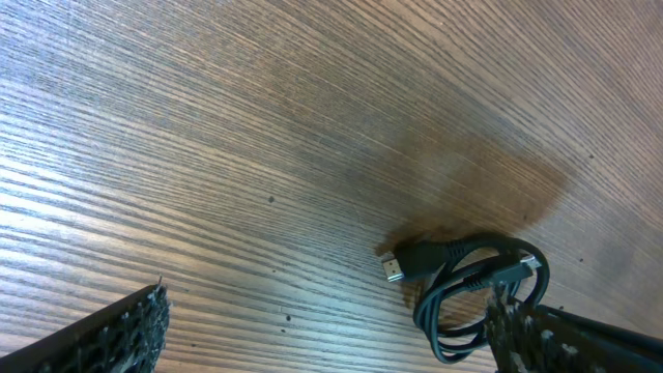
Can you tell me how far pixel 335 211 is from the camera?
188mm

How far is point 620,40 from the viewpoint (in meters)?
0.201

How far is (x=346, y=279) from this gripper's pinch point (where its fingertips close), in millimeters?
119

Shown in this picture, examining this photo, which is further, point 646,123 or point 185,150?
point 646,123

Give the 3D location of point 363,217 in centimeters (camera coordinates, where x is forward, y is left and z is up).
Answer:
(19.5, -1.8, -1.7)

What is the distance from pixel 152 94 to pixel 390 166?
0.392 ft

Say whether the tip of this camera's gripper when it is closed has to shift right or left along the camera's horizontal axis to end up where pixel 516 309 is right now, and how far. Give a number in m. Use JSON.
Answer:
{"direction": "right", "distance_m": 0.047}

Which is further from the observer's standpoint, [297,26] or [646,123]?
[646,123]

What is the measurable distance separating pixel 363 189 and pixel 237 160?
0.069 meters

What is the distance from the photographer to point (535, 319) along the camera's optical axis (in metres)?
0.076

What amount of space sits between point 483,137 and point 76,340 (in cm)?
20.2

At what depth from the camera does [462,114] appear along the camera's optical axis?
187mm

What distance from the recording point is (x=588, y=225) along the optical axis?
26.9 centimetres

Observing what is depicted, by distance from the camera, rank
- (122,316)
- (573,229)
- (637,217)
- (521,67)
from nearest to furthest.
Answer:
(122,316), (521,67), (573,229), (637,217)

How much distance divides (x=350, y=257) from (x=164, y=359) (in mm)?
124

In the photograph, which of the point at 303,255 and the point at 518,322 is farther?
the point at 303,255

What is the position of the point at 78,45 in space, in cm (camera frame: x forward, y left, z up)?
(12.2, 9.3, 5.2)

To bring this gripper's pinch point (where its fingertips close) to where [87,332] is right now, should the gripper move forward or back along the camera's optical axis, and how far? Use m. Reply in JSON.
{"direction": "back", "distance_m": 0.030}

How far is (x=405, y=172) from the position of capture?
19.2 cm

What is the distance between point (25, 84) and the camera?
0.401 feet

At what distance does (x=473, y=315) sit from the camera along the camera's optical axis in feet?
0.884

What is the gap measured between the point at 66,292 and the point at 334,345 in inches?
6.31

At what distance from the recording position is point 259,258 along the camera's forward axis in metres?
0.185

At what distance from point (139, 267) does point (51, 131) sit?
0.073 meters

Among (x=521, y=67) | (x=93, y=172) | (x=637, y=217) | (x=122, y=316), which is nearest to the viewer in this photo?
(x=122, y=316)

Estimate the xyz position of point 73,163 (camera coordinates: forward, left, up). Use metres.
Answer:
(0.138, 0.107, 0.010)

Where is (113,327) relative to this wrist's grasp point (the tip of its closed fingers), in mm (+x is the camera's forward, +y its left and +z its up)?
(-23, 46, 3)
